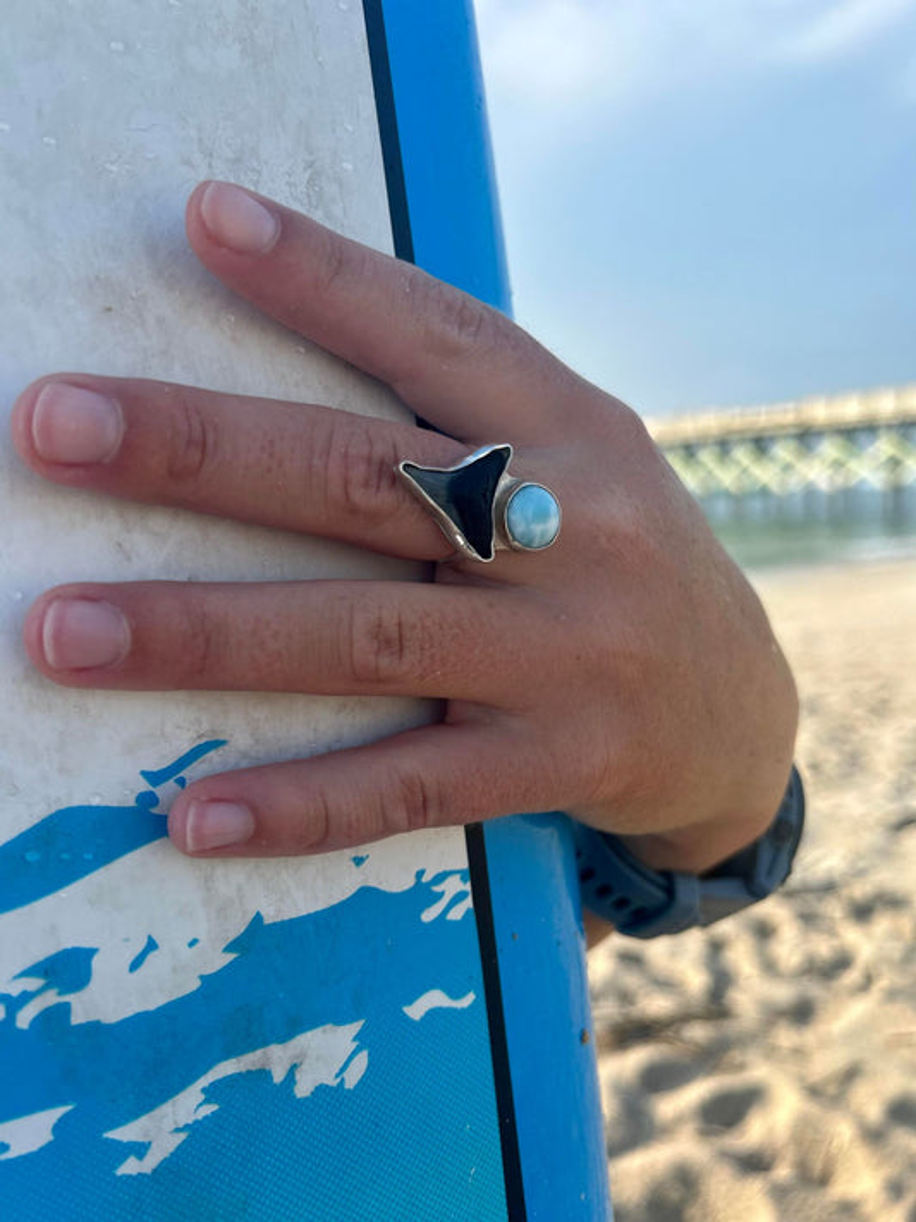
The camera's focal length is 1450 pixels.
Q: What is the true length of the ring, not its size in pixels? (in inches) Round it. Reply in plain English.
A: It's 1 inch long.
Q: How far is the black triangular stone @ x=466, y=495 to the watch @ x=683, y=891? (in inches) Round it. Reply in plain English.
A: Somewhere around 6 inches.
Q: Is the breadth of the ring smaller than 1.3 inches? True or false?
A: true
